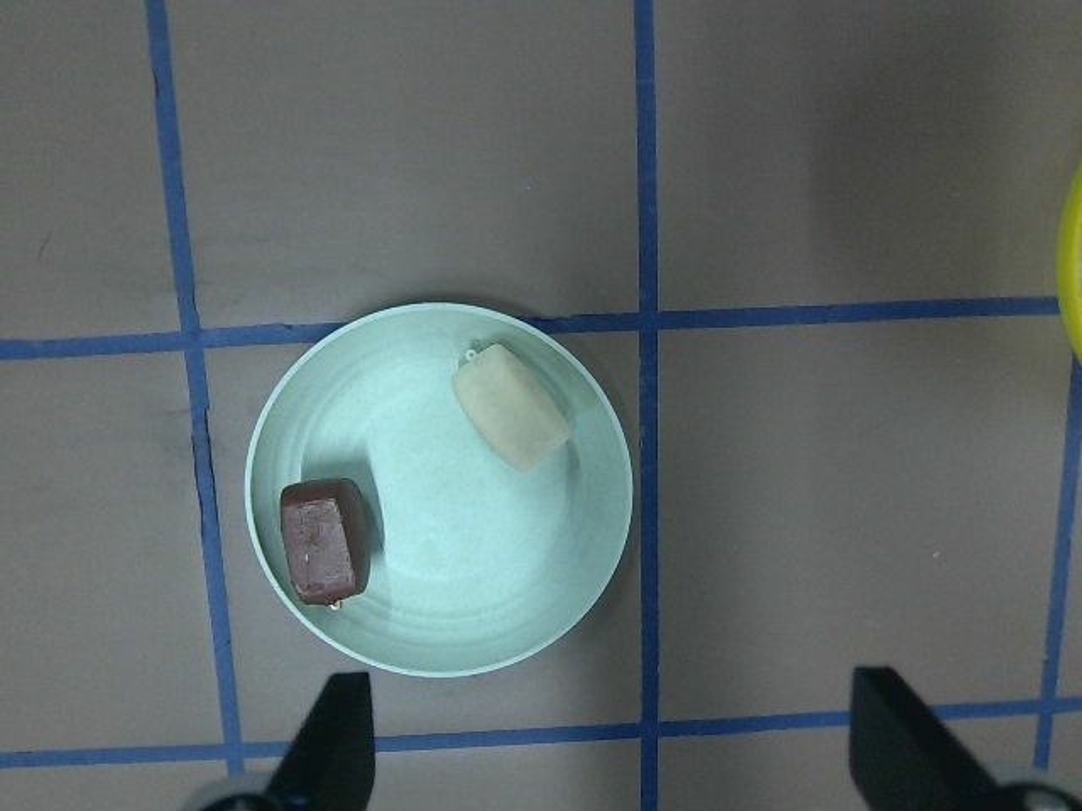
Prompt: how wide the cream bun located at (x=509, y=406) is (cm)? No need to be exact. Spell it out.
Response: four centimetres

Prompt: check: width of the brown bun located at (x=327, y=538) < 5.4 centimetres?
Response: yes

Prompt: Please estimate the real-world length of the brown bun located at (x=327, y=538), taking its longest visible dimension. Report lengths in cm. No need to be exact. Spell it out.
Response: six centimetres

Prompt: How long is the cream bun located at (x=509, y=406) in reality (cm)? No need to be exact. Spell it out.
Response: seven centimetres

